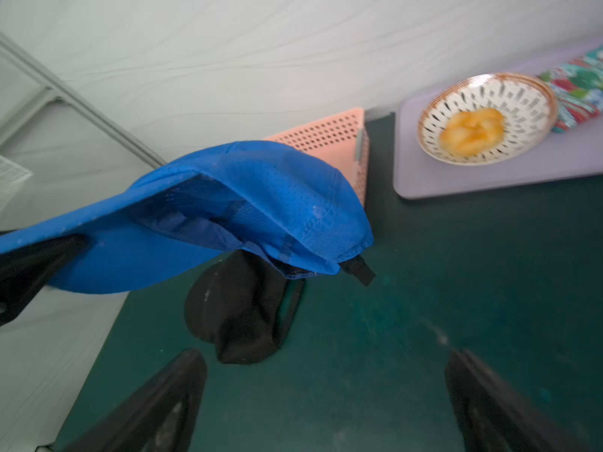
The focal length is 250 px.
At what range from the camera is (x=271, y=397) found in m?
0.41

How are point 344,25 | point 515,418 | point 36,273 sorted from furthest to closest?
point 344,25 → point 36,273 → point 515,418

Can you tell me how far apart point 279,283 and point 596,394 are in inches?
16.72

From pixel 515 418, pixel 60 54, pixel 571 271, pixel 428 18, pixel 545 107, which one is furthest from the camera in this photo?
pixel 60 54

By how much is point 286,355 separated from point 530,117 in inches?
21.21

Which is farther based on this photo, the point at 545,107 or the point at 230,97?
the point at 230,97

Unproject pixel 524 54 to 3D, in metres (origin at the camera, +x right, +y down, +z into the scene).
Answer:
(0.427, -0.307, 0.444)

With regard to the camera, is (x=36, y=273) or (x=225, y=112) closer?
(x=36, y=273)

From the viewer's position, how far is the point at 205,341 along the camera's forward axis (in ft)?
1.74

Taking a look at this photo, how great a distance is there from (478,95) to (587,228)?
0.28m

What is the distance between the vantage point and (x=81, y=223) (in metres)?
0.18

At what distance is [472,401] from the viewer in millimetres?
78

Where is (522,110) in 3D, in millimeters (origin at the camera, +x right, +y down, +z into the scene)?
(374, -182, 395)

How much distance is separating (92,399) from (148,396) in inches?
30.00

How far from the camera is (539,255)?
0.31 meters

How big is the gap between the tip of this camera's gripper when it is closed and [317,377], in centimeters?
33.2

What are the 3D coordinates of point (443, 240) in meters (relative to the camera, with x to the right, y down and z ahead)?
(0.225, 0.022, 0.384)

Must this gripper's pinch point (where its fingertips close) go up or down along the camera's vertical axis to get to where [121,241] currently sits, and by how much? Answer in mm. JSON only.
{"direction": "up", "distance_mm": 37}

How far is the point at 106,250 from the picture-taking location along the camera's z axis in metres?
0.22

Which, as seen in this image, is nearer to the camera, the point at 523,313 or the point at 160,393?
the point at 160,393

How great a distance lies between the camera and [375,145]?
0.56 metres

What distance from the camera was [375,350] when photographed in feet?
1.18

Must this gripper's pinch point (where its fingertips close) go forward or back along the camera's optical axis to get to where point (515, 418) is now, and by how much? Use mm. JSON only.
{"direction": "back", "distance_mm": 36}

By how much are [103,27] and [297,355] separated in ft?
2.50

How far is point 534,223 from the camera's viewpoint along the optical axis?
331mm

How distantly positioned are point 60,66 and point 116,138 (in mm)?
183

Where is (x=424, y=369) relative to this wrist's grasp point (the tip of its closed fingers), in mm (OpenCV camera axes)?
(151, 124, 224)
